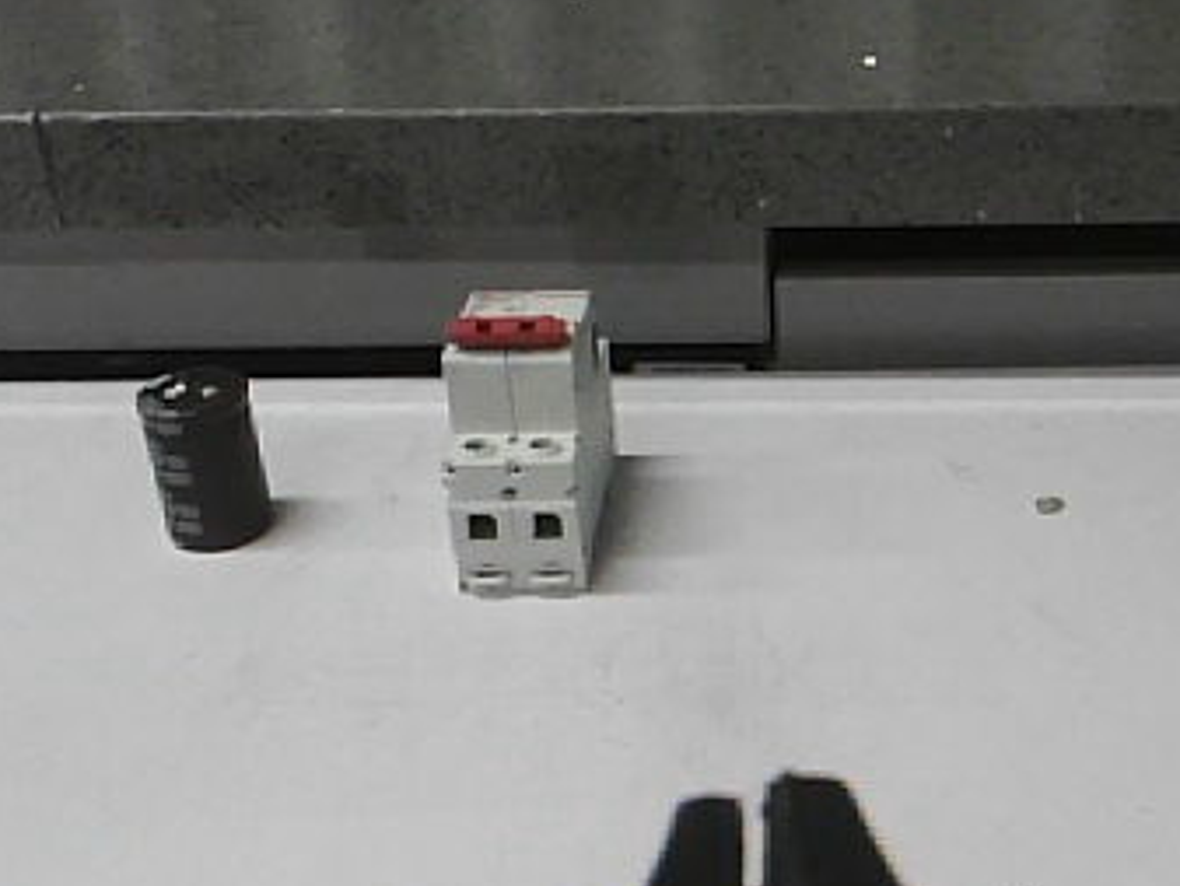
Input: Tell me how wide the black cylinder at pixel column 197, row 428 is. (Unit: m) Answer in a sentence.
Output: The real-world width of the black cylinder at pixel column 197, row 428 is close to 0.028 metres.
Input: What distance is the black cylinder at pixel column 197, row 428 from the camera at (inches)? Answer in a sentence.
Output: The range from the camera to the black cylinder at pixel column 197, row 428 is 18.9 inches.
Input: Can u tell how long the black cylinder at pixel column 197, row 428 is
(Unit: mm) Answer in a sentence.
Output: The span of the black cylinder at pixel column 197, row 428 along its longest direction is 52 millimetres.
